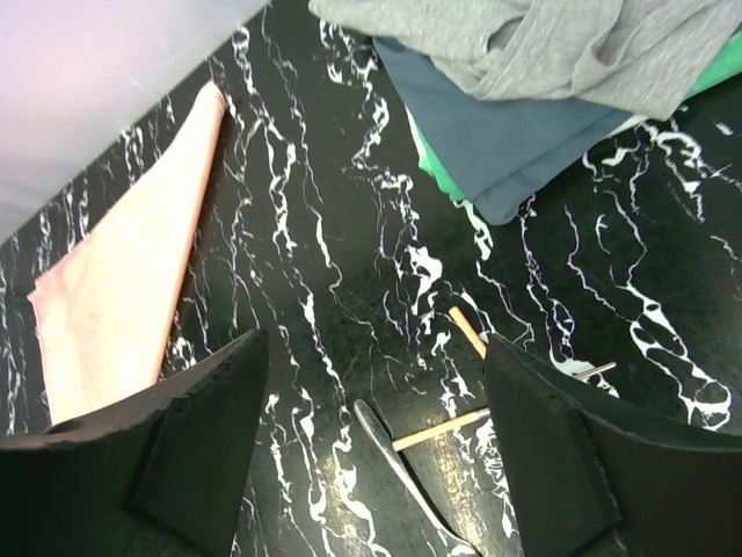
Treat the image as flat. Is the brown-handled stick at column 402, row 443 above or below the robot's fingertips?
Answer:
below
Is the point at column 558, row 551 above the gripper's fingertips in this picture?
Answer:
no
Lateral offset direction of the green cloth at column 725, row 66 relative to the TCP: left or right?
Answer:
right
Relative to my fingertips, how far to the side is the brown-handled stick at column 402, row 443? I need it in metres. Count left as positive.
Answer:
-0.024
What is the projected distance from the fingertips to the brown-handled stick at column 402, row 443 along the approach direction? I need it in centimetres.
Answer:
5.8
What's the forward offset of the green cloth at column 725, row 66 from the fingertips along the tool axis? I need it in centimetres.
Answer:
19.3
